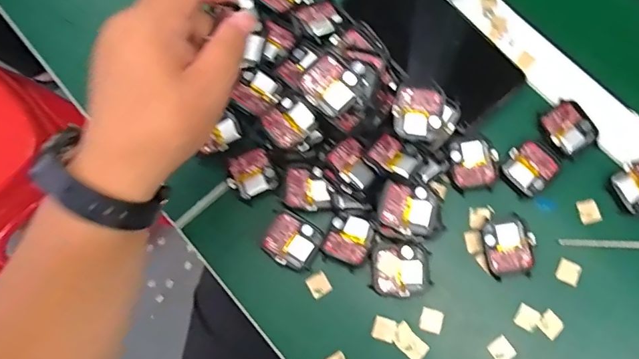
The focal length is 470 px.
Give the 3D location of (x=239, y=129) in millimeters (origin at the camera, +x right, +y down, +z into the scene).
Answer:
(-65, -42, 413)

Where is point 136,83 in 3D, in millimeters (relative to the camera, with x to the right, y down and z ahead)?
(-101, -54, 282)

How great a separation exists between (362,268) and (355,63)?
15.4 centimetres

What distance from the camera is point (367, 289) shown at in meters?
0.361

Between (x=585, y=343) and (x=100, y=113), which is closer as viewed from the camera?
(x=100, y=113)

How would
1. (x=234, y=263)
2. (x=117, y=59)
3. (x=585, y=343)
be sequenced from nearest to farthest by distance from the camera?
1. (x=117, y=59)
2. (x=585, y=343)
3. (x=234, y=263)

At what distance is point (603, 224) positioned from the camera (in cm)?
34.8

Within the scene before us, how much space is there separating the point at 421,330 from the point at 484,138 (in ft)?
0.523

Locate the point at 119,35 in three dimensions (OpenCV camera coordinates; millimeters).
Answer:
(-111, -81, 285)

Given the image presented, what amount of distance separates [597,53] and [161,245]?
3.279ft

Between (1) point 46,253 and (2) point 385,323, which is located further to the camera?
(2) point 385,323

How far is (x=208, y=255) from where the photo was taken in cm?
40.1

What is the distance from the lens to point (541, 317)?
34.0 centimetres

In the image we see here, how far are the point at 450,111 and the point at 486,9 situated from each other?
0.372ft

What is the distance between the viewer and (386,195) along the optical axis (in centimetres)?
35.6

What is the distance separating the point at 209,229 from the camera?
1.320ft

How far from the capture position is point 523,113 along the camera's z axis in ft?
1.234

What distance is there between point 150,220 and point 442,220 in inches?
8.27

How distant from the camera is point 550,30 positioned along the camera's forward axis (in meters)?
0.428

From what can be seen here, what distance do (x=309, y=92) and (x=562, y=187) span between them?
0.213 m

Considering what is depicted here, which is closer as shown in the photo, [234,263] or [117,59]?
[117,59]

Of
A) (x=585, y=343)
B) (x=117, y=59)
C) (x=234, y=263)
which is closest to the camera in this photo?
(x=117, y=59)

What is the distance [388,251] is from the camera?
36.2 cm
